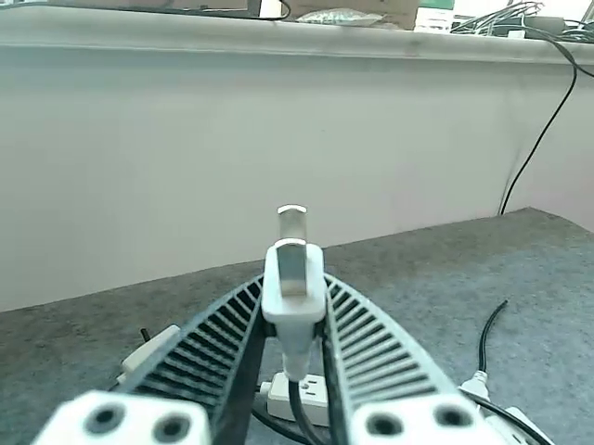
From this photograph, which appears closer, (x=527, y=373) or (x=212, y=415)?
(x=212, y=415)

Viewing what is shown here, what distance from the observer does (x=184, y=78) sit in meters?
0.43

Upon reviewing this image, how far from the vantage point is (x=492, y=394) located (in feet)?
1.17

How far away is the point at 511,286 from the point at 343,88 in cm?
32.8

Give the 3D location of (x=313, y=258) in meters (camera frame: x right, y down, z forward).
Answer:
(0.005, 0.011, 0.125)

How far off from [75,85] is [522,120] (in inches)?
25.00

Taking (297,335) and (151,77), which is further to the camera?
(151,77)

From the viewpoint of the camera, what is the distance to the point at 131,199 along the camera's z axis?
448mm

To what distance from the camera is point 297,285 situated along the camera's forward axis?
11.0 centimetres

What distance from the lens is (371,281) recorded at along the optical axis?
20.85 inches

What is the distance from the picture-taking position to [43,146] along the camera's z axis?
0.40 m

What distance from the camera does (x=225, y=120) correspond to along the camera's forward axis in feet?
1.53

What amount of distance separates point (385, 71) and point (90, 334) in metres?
0.45

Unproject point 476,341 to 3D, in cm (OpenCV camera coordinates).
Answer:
(18.0, 12.1, 42.5)

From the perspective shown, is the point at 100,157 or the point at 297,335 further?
the point at 100,157

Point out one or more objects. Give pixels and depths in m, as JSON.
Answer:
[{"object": "pale wall", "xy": [277, 138], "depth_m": 0.501}]

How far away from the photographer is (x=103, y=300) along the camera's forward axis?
1.505 ft

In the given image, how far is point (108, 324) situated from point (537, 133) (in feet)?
2.31
